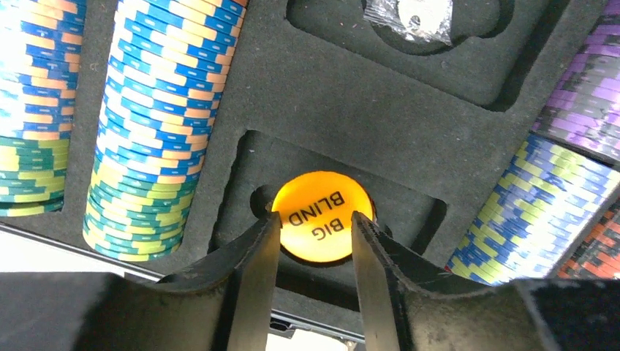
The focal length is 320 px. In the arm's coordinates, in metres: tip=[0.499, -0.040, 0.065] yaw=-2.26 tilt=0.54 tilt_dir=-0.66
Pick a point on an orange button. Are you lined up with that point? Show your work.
Orange button: at (317, 201)
Where the gripper would land: (311, 236)
Gap right in the picture: about 0.002 m
Gap up in the picture: about 0.018 m
Picture right, in the arm's axes = (cos(yaw), sin(yaw)) = (cos(-2.26), sin(-2.26)) = (-0.636, -0.772)
Picture up, in the arm's axes = (-sin(yaw), cos(yaw)) = (0.772, -0.636)
Move = gap right * picture right + gap up * picture up = 0.002 * (-0.636, -0.772) + 0.018 * (0.772, -0.636) = (0.013, -0.013) m
Target = tip + move = (0.499, -0.040) + (0.013, -0.013) = (0.512, -0.053) m
Length of the move = sqrt(0.013^2 + (-0.013)^2) = 0.018 m
Lined up (within 0.02 m)? 0.018 < 0.02, so yes
